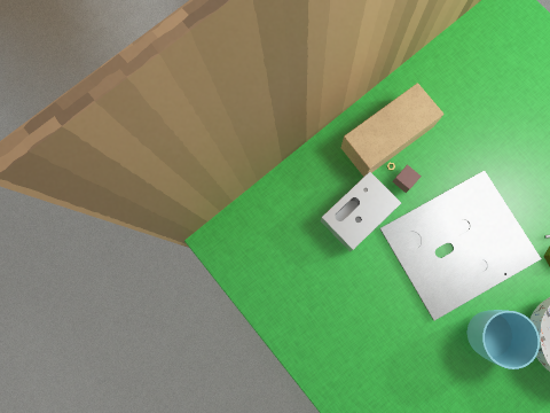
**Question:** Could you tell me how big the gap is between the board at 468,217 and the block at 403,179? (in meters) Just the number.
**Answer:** 0.032

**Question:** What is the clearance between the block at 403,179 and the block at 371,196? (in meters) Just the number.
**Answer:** 0.029

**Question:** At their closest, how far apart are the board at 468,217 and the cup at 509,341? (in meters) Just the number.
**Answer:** 0.025

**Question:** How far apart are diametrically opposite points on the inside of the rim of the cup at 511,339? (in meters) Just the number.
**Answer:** 0.080

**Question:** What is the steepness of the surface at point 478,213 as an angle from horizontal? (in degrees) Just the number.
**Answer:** 0

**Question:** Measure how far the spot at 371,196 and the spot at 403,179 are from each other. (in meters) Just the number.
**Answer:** 0.069

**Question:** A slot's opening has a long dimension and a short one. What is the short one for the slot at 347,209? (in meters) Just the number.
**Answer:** 0.017

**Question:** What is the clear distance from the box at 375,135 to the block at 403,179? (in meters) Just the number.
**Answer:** 0.028

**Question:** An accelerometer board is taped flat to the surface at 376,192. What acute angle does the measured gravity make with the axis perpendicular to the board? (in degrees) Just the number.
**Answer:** 0

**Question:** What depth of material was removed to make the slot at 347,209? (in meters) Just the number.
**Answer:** 0.030

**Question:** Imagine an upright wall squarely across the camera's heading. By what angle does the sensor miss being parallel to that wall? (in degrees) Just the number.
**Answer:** 79

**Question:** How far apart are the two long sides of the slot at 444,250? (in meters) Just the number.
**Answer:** 0.019

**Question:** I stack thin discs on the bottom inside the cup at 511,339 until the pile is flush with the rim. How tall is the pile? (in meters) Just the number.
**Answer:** 0.077

